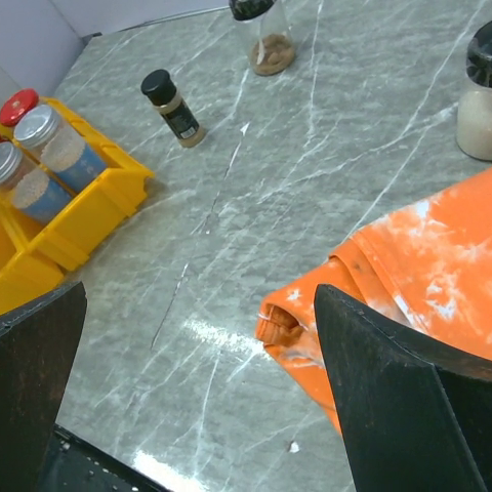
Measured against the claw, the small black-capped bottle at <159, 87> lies left.
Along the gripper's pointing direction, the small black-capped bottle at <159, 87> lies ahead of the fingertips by 0.375 m.
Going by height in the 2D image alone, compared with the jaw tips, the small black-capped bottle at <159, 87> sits higher.
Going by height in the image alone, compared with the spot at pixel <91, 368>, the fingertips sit higher.
